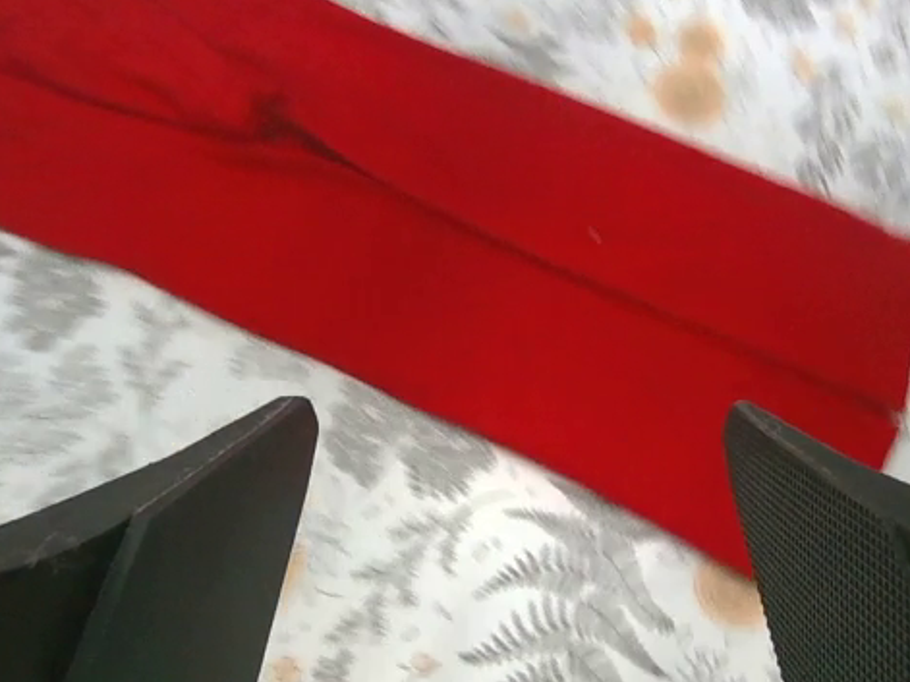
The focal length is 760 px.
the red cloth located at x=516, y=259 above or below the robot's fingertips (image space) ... above
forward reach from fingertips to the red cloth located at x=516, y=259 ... 22.1 centimetres
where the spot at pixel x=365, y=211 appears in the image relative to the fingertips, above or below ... above
